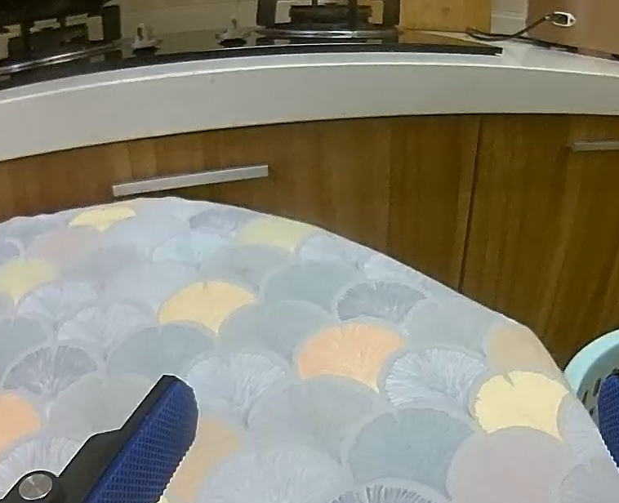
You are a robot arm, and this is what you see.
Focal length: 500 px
Prompt: Which is more close to camera, the spot at pixel x=135, y=286 or the spot at pixel x=349, y=475?
Response: The spot at pixel x=349, y=475 is the nearer one.

Prompt: Determine whether the spot at pixel x=192, y=221 is located at a distance greater than 750 mm from the camera.
Response: No.

Prompt: Looking at this photo, what's the depth of the spot at pixel x=411, y=94?
Response: I'd say 451 mm.

Prompt: Is it more than 400 mm from the camera to the spot at pixel x=347, y=33?
Response: Yes.

Prompt: Compute the norm of the vector from the spot at pixel x=192, y=221 to the spot at pixel x=153, y=179.
Response: It comes to 81 mm.

Prompt: Estimate the distance that separates the spot at pixel x=347, y=33 and the spot at pixel x=135, y=286.
Response: I get 471 mm.

